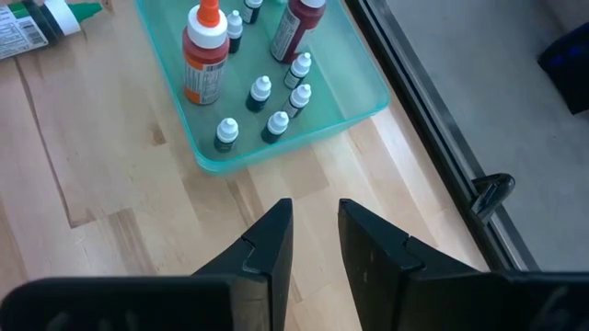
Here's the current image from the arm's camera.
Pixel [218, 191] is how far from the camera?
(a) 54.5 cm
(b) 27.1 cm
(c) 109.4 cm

b

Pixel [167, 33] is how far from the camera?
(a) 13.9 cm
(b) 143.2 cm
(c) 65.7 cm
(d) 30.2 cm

d

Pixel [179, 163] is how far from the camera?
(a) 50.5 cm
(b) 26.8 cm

b

